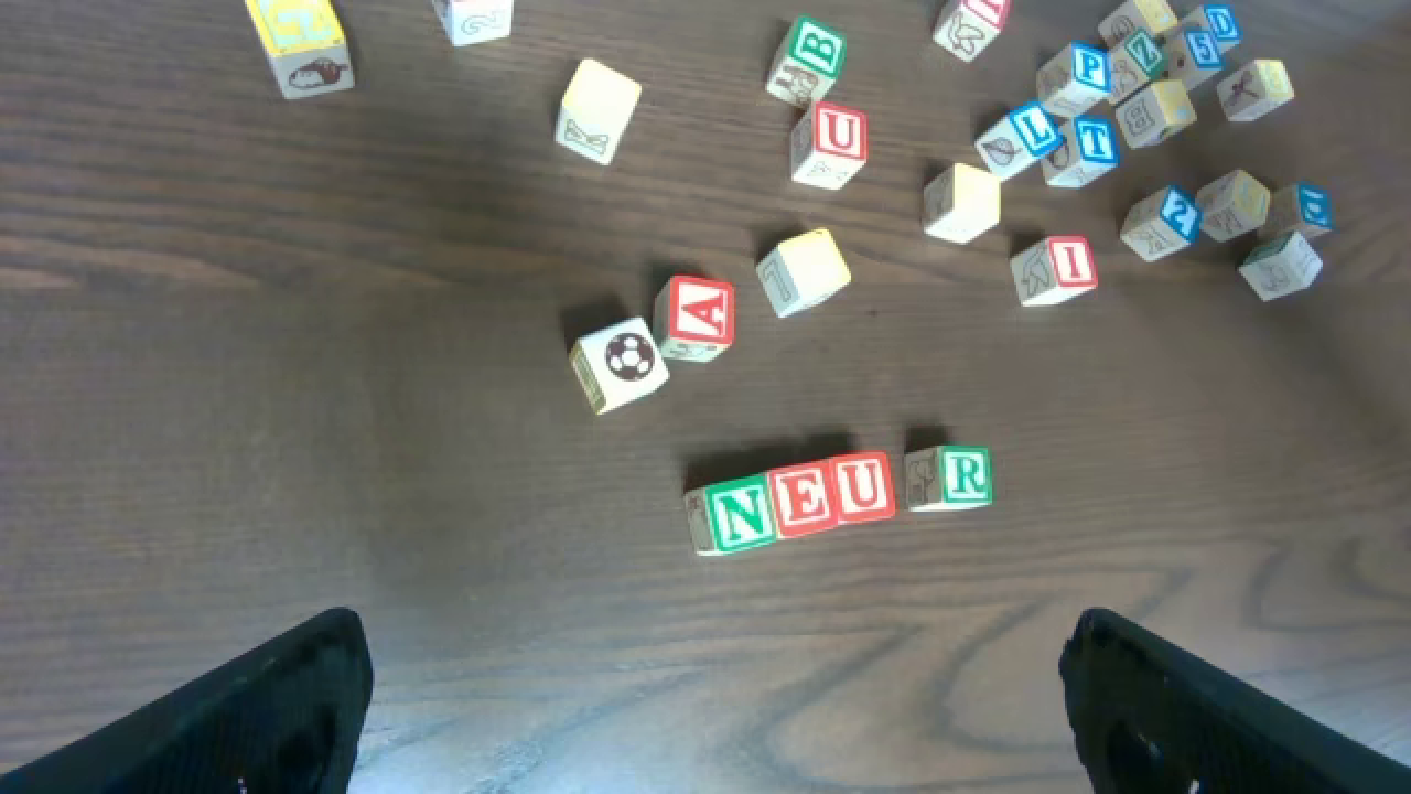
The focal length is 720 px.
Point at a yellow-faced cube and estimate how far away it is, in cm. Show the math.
Location: (962, 190)
Opposite edges: (959, 243), (965, 166)
Size in pixels = √((965 - 959)² + (243 - 166)²) = 77 px
Real size ≈ 4.2 cm
Distance from the camera = focal length × real size / size in pixels = 720 × 4.2 / 77 = 39.3 cm
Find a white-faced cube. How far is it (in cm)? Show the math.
Location: (1282, 267)
Opposite edges: (1270, 244), (1293, 291)
Size in pixels = √((1293 - 1270)² + (291 - 244)²) = 52 px
Real size ≈ 3.6 cm
Distance from the camera = focal length × real size / size in pixels = 720 × 3.6 / 52 = 49.8 cm
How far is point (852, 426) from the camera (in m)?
0.366
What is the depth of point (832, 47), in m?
0.377
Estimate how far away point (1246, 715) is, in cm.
6.6
